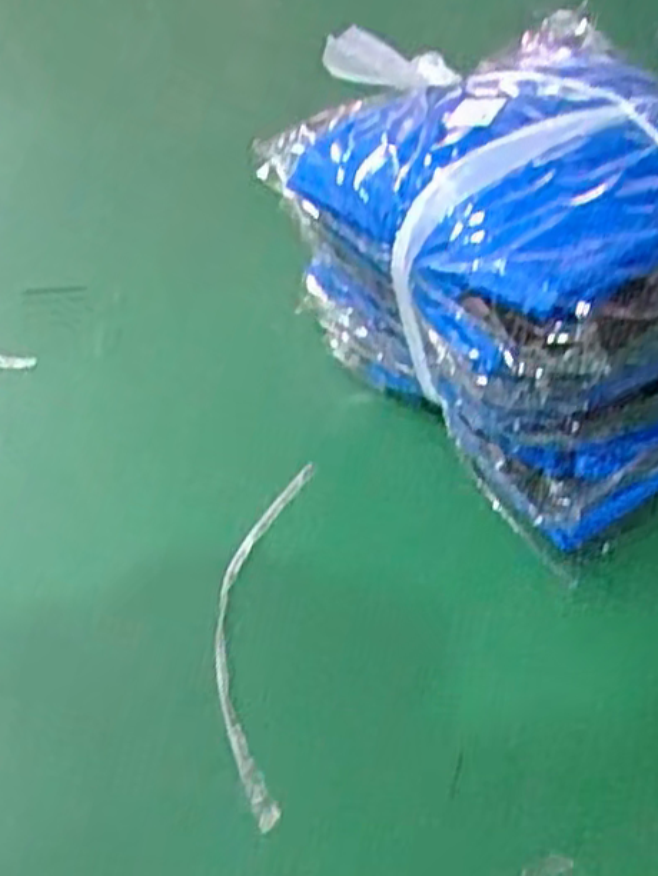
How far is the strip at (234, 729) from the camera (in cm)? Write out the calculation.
Endpoints: (296, 473), (261, 834)
Physical span ≈ 22.1 cm
Span in the image = √((296 − 261)² + (834 − 473)²) = 363 px
Focal length ≈ 1010 px
Distance = focal length × physical span / span in the image = 1010 × 22.1 / 363 = 61.5 cm
